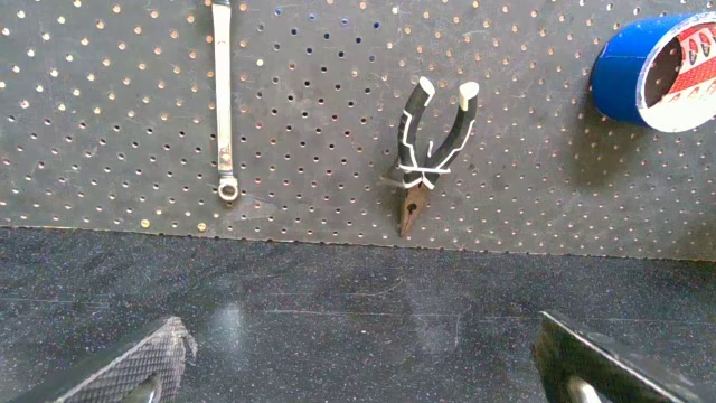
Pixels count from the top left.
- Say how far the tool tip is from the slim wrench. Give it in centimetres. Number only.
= 25.6
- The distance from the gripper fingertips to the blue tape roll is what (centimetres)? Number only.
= 33.0
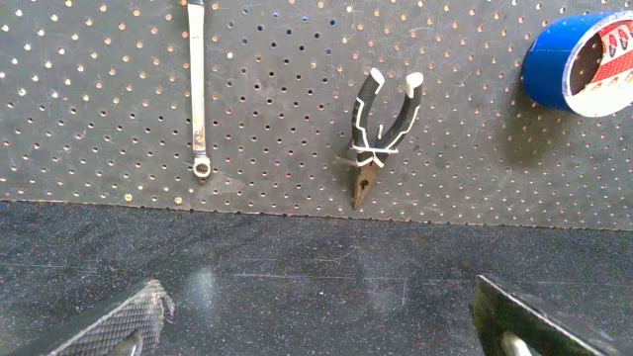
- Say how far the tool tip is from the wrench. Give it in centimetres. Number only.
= 25.5
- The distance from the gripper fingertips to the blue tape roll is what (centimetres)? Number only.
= 33.0
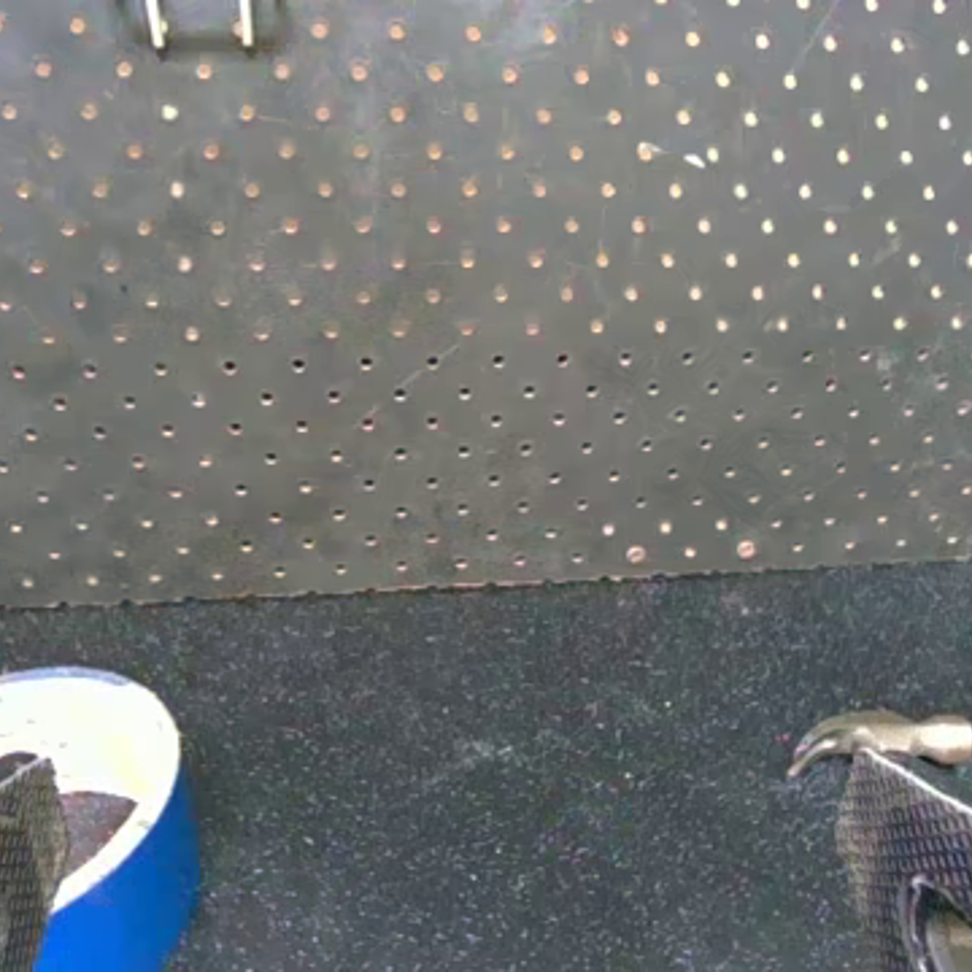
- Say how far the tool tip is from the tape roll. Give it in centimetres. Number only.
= 21.1
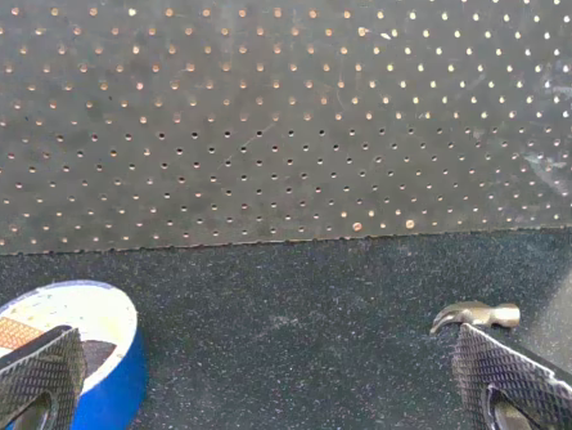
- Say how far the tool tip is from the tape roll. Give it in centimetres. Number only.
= 20.9
